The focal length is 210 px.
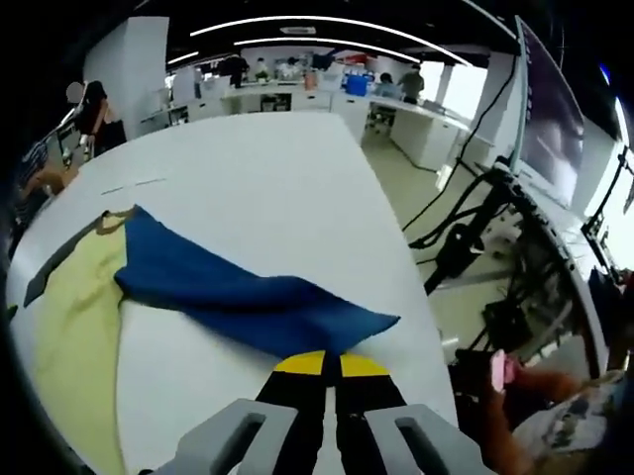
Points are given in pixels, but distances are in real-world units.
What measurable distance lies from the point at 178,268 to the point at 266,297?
0.131 m

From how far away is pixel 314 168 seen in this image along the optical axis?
1.287 ft

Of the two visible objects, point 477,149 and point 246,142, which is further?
point 477,149

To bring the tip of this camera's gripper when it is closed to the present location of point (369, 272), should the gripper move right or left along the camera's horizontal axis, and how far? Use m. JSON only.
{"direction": "right", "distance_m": 0.038}

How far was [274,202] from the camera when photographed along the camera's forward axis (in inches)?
12.07

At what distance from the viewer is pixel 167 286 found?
0.180 m

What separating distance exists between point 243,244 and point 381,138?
11.793 feet

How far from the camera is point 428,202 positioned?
183.3cm

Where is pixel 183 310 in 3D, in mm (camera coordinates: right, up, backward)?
(-149, -57, -175)

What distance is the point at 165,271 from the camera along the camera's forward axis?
19.8 cm

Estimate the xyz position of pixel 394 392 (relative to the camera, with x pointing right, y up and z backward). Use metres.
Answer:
(0.027, -0.055, -0.068)

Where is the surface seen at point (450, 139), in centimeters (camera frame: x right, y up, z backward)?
(155.7, 147.8, -203.9)

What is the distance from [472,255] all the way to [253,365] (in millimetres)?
1276

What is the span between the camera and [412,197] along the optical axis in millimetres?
1846

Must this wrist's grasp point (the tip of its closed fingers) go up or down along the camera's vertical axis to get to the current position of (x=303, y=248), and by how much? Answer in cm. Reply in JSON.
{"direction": "up", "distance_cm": 6.3}

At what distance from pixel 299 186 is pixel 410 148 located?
2.734 meters

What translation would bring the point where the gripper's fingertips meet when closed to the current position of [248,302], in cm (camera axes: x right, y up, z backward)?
(-8.1, 1.4, -4.5)

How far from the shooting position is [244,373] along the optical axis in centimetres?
15.1

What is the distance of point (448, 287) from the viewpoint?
1.175 meters

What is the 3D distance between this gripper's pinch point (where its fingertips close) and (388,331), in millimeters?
85

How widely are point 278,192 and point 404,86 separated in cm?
432.7

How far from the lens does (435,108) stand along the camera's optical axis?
2.847m

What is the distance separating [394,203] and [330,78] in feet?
4.885

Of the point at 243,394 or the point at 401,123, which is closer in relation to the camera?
the point at 243,394

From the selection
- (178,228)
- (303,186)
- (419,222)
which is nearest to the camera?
(178,228)

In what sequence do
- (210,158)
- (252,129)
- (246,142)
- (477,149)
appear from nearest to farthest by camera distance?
(210,158), (246,142), (252,129), (477,149)
